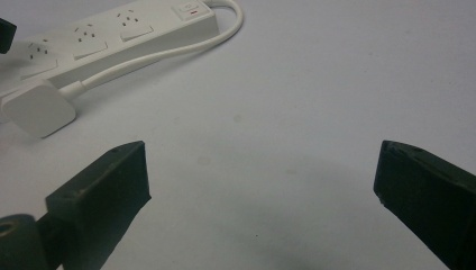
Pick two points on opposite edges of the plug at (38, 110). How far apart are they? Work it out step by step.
Physical span ≈ 3.8 cm
Edge pixels: (25, 87), (51, 132)
Span in pixels = √((51 - 25)² + (132 - 87)²) = 52 px
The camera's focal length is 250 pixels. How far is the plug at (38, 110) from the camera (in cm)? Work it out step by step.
Depth = focal length × physical span / span in pixels = 250 × 3.8 / 52 = 18.3 cm
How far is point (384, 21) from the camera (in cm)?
24.4
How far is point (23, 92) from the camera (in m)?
0.172
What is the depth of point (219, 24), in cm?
27.4
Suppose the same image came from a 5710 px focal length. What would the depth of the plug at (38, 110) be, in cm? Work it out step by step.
Depth = focal length × physical span / span in pixels = 5710 × 3.8 / 52 = 417.3 cm
